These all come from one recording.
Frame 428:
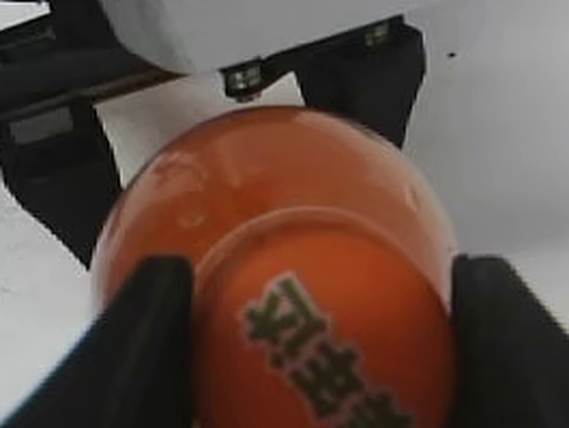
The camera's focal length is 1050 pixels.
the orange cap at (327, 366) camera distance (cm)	11.2
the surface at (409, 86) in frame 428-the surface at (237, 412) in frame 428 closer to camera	surface at (237, 412) in frame 428
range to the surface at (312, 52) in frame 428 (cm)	24.4
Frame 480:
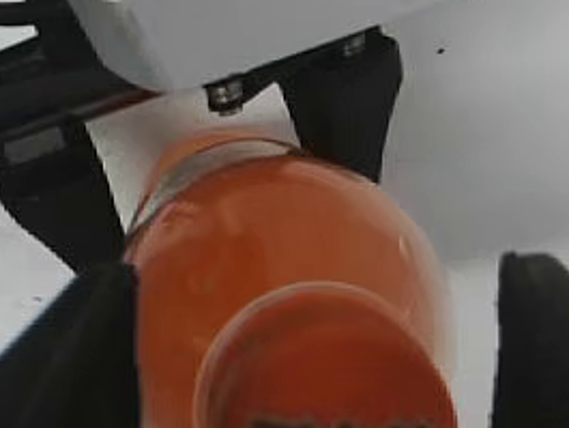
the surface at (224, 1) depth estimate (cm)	16.6
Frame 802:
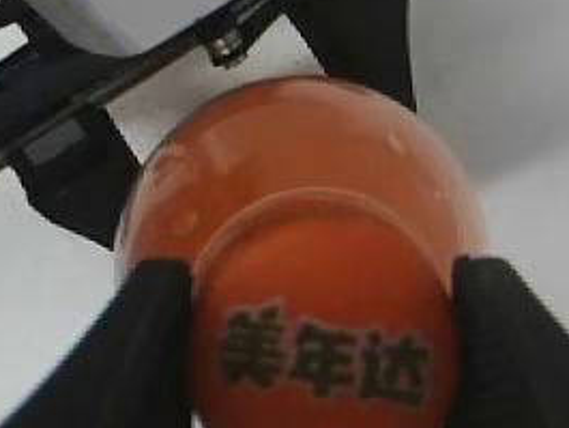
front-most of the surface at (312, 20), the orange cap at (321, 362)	orange cap at (321, 362)
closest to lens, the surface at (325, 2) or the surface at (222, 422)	surface at (222, 422)
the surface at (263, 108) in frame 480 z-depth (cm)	35.0
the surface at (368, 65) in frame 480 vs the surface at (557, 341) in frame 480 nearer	surface at (557, 341) in frame 480
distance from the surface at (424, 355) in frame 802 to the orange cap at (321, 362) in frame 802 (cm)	1.0
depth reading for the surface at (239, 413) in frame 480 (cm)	12.0
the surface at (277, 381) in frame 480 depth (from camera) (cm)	12.0
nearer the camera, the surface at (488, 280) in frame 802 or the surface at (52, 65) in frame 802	surface at (488, 280) in frame 802
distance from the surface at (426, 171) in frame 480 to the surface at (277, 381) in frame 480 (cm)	24.5
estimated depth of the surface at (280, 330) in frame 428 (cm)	11.2
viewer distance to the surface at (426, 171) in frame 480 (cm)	35.8
